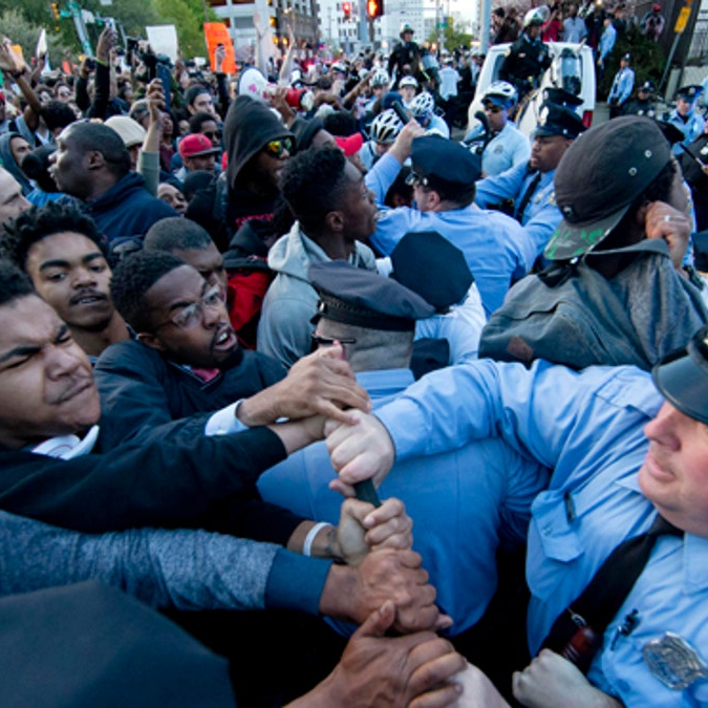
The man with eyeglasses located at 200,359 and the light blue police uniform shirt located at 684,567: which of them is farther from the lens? man with eyeglasses
